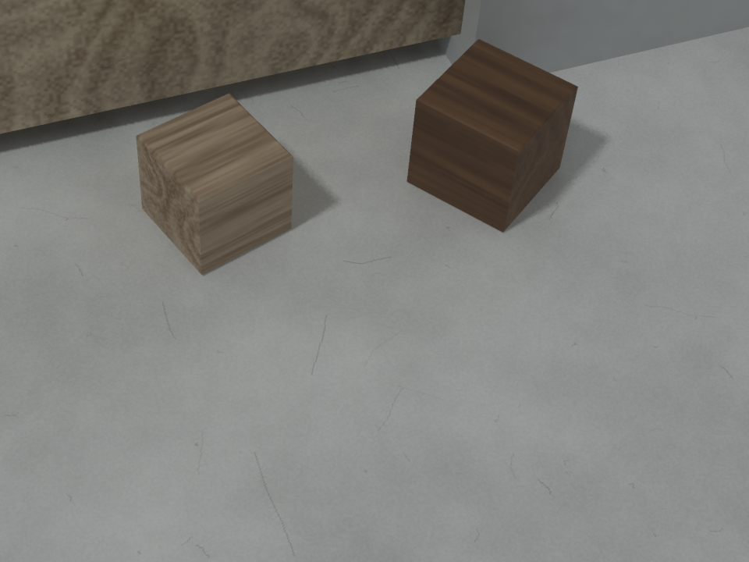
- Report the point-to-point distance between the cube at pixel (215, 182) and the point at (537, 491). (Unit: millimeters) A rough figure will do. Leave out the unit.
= 113
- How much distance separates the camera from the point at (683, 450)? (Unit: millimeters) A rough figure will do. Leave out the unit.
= 364
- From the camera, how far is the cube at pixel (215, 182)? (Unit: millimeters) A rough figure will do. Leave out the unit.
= 373
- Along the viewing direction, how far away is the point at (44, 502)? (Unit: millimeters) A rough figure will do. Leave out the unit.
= 343
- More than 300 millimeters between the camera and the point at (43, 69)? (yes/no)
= yes
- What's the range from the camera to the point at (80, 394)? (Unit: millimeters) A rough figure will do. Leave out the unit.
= 364
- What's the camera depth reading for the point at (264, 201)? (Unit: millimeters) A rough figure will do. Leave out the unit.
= 387
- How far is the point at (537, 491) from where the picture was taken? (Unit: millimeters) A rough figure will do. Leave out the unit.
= 354
